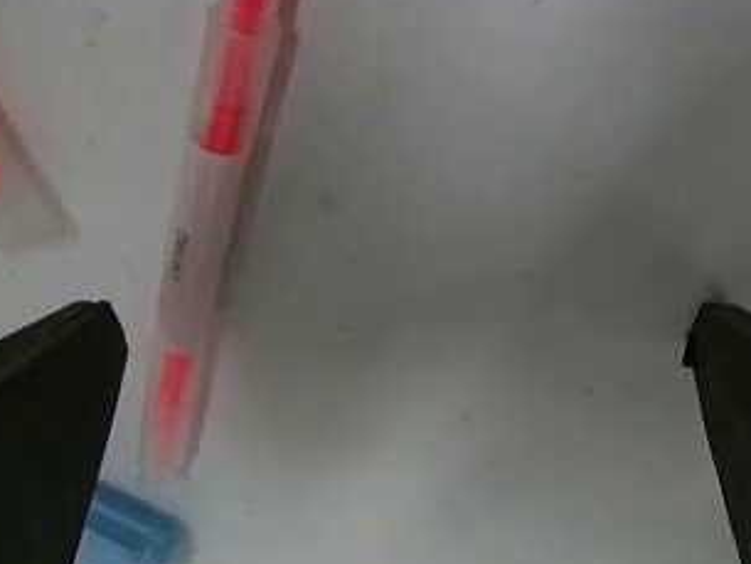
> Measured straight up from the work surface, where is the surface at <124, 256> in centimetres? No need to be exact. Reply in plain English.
It's 0 centimetres up.
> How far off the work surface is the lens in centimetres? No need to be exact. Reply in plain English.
It's 11 centimetres up.
